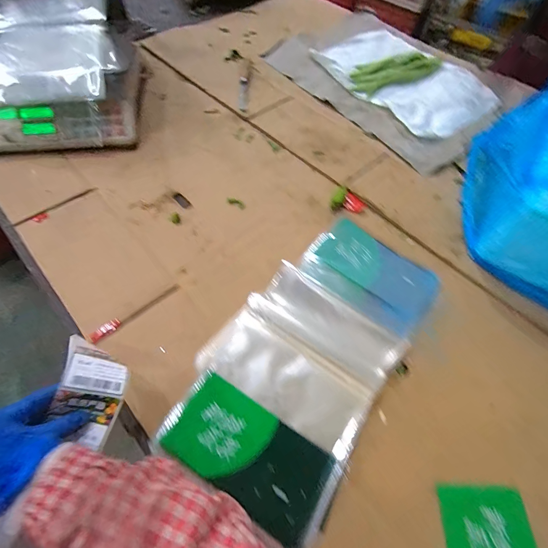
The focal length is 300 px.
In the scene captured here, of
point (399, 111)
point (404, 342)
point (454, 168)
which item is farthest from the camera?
point (399, 111)

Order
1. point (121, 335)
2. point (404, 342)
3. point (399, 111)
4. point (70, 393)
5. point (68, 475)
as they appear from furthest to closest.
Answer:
point (399, 111)
point (121, 335)
point (404, 342)
point (70, 393)
point (68, 475)

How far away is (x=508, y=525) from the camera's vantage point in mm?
330

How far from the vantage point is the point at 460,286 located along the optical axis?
1.583 feet

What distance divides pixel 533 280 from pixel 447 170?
0.260m

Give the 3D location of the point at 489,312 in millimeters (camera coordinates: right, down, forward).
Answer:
(330, 58, 461)

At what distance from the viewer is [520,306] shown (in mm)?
469

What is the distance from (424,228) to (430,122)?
0.287m

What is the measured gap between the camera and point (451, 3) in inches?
78.60

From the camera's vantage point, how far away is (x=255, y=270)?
521 millimetres

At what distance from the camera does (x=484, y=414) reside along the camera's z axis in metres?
0.391

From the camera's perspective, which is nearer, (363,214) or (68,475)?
(68,475)

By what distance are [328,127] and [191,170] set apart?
0.314 m

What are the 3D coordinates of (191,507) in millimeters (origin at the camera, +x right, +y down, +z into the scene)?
(-58, 164, 211)

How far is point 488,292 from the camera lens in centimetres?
47.9

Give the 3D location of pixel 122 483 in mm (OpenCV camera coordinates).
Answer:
(-110, 152, 219)

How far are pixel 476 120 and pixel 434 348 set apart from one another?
0.542 meters

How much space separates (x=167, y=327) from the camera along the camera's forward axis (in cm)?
45.2

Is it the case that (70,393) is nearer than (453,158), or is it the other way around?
(70,393)

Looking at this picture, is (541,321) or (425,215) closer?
(541,321)

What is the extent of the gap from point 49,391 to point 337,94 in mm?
773

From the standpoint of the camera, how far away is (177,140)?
2.150ft

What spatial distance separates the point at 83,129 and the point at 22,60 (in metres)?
0.135
